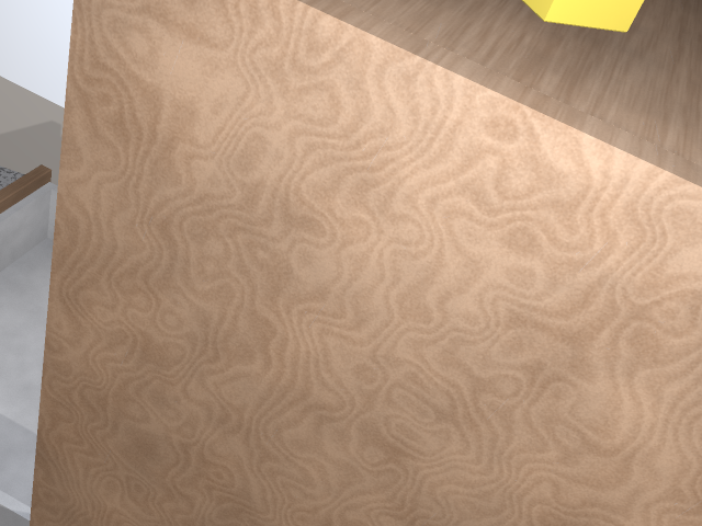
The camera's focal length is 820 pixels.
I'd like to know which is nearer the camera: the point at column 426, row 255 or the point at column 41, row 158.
point at column 426, row 255
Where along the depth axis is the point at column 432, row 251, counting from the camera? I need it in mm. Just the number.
282
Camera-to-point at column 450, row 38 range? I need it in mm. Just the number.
267
